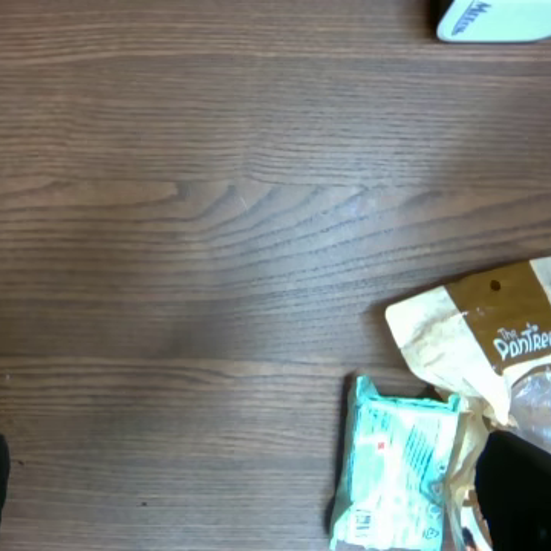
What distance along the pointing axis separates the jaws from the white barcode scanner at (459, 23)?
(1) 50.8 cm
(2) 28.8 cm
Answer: 2
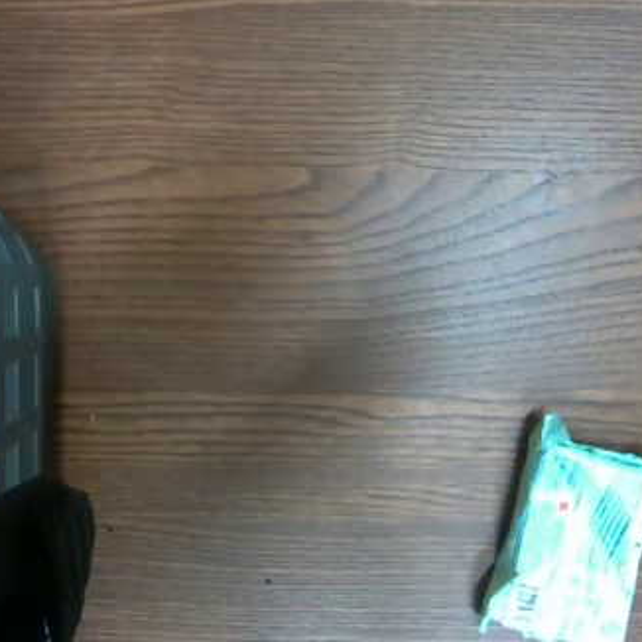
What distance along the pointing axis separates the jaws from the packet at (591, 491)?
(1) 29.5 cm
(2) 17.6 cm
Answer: 2
